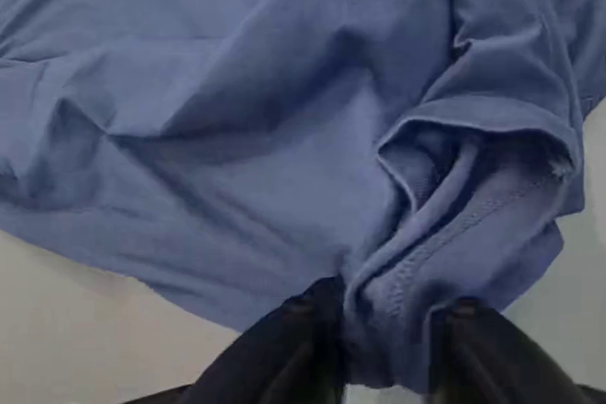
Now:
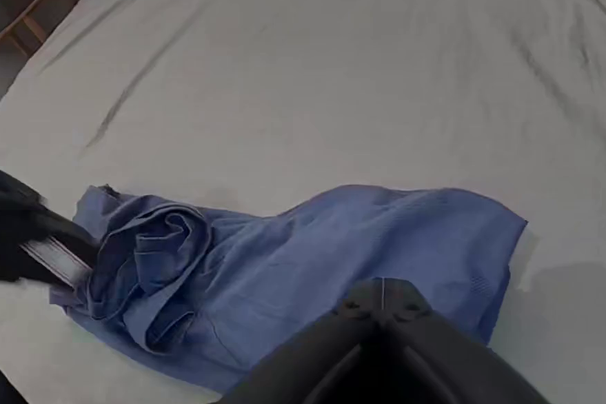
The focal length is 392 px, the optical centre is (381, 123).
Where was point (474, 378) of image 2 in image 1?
on the gripper
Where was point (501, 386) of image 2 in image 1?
on the gripper
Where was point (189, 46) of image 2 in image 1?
out of view
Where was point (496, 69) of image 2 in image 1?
out of view
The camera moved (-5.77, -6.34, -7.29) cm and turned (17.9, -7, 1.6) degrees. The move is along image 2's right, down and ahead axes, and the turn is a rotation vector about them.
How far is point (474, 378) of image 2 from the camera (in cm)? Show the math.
Same point in image 1: it moves with the camera, so can't triangulate
Depth by eye ≈ 6.3 cm
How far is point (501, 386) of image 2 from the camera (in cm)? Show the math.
Same point in image 1: it moves with the camera, so can't triangulate
Depth by eye ≈ 6.0 cm
